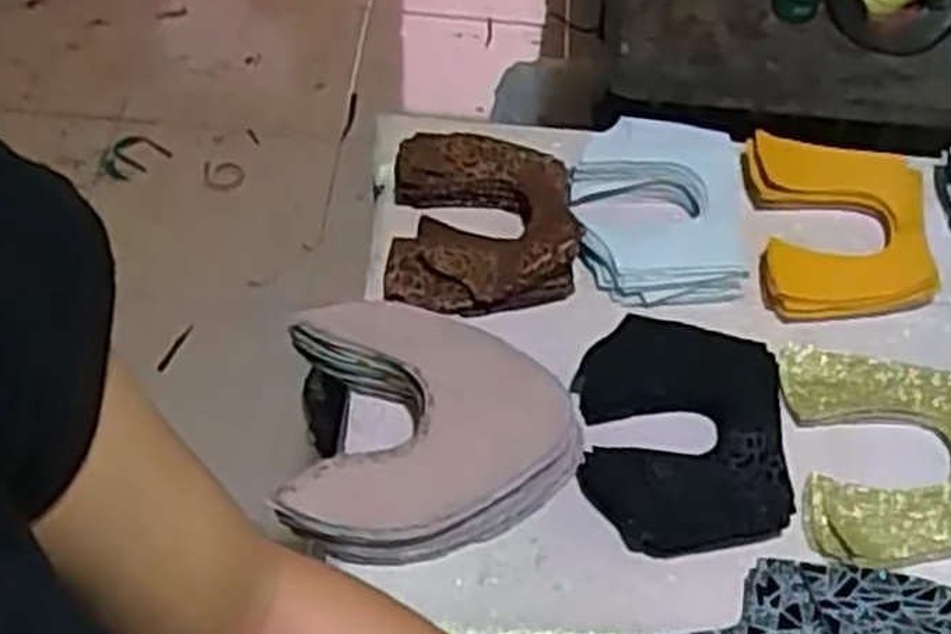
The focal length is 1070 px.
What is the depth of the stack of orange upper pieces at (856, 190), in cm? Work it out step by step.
Edges: (744, 184), (923, 184)
Physical size ≈ 13.4 cm
Size in pixels = 923 − 744 = 179 px
Distance = focal length × physical size / size in pixels = 1070 × 13.4 / 179 = 80.1 cm
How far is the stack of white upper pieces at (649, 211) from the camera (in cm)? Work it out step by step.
Edges: (660, 121), (660, 305)
Physical size ≈ 13.7 cm
Size in pixels = 305 − 121 = 184 px
Distance = focal length × physical size / size in pixels = 1070 × 13.7 / 184 = 79.7 cm
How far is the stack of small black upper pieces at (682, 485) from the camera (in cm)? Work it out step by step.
Edges: (673, 321), (673, 558)
Physical size ≈ 15.3 cm
Size in pixels = 558 − 321 = 237 px
Distance = focal length × physical size / size in pixels = 1070 × 15.3 / 237 = 69.1 cm
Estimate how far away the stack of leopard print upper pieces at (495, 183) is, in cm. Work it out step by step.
Edges: (392, 245), (580, 243)
Physical size ≈ 13.8 cm
Size in pixels = √((580 − 392)² + (245 − 243)²) = 188 px
Distance = focal length × physical size / size in pixels = 1070 × 13.8 / 188 = 78.5 cm
